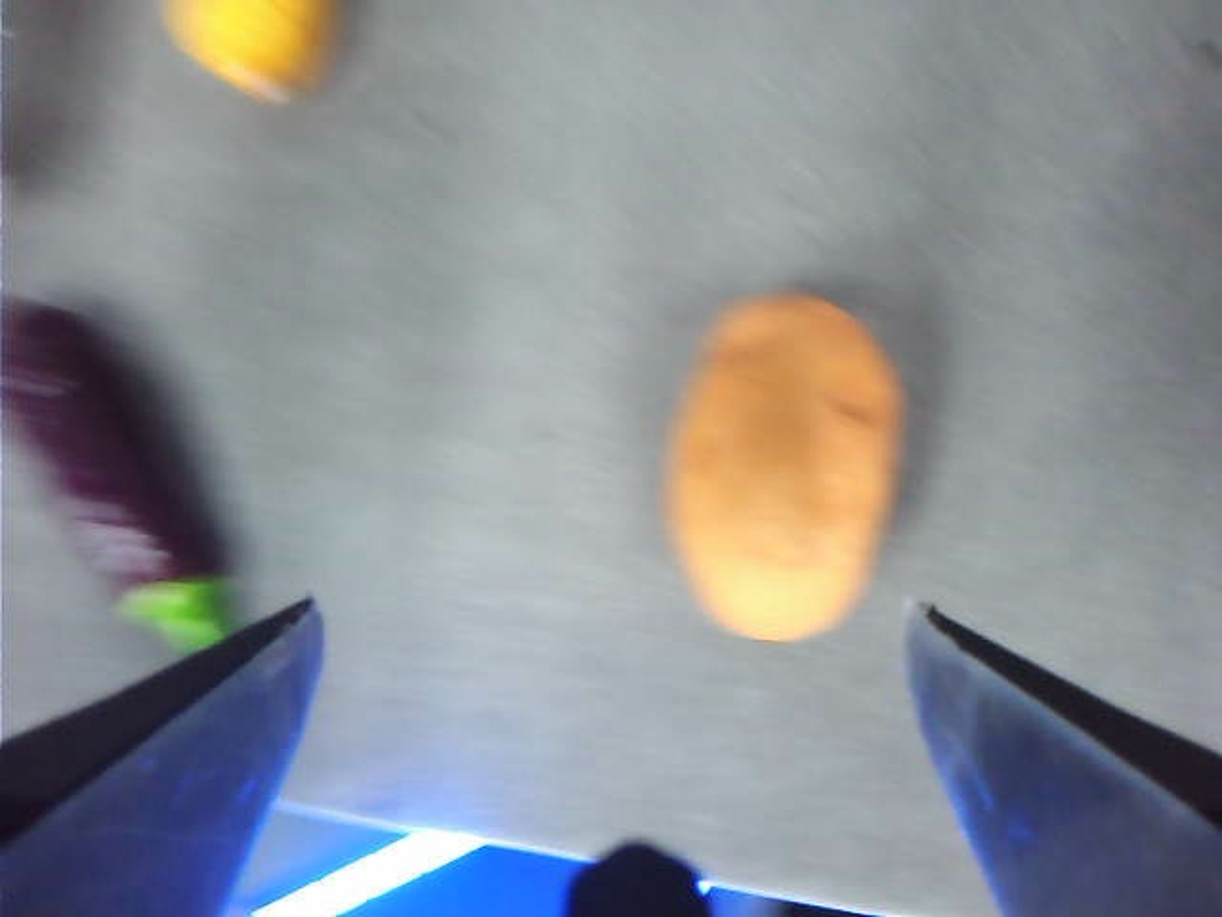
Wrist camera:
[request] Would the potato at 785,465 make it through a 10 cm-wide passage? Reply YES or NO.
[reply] YES
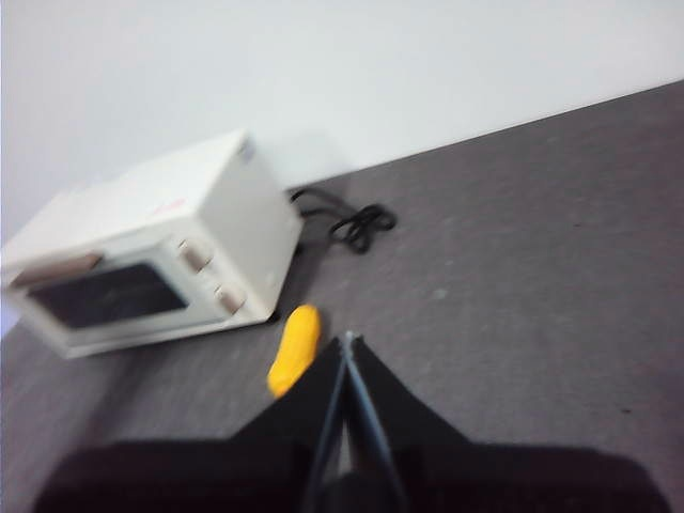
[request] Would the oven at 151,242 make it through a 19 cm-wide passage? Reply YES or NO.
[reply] NO
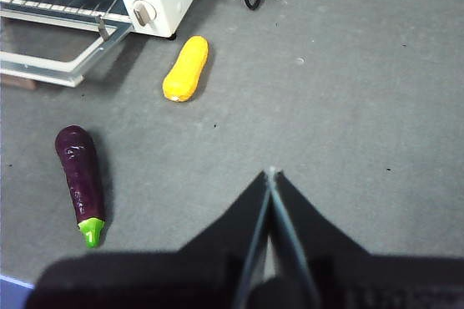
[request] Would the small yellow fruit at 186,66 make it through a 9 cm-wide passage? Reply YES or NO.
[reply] YES
